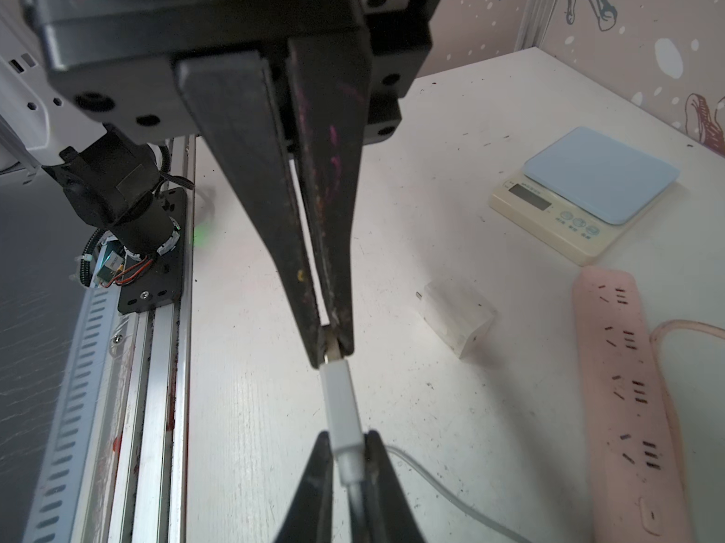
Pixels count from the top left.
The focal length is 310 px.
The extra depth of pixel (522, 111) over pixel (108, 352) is 20.3 cm.
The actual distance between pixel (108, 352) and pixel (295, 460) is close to 24.0 cm.
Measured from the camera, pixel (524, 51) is 65.3 cm away.
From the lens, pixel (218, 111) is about 6.8 cm away.
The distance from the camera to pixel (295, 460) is 26.5 cm.
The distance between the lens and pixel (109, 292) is 37.1 cm.
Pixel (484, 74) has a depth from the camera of 61.2 cm.
